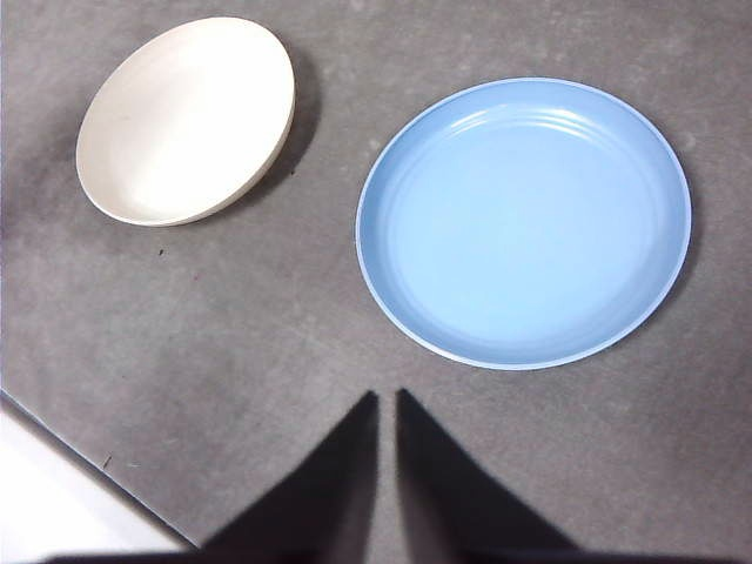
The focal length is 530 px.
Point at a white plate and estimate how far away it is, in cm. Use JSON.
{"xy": [186, 121], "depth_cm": 46.1}
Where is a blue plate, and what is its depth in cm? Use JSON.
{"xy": [525, 222], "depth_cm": 34.4}
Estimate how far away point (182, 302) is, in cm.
40.0
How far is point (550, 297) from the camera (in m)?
0.32
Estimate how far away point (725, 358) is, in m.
0.29
